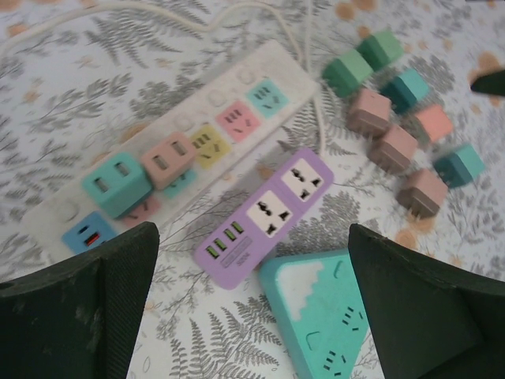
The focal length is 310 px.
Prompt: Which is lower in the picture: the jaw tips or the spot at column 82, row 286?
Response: The spot at column 82, row 286.

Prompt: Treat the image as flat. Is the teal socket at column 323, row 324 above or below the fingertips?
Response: Below.

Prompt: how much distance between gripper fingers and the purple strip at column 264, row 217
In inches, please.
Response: 5.5

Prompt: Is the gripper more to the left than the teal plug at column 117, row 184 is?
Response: Nope.

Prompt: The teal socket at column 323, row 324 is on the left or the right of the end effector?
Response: right

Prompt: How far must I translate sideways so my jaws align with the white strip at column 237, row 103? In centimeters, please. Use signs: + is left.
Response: +1.6

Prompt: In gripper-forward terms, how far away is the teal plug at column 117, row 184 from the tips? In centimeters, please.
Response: 6.1

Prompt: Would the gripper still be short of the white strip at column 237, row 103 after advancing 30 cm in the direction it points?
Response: Nope.

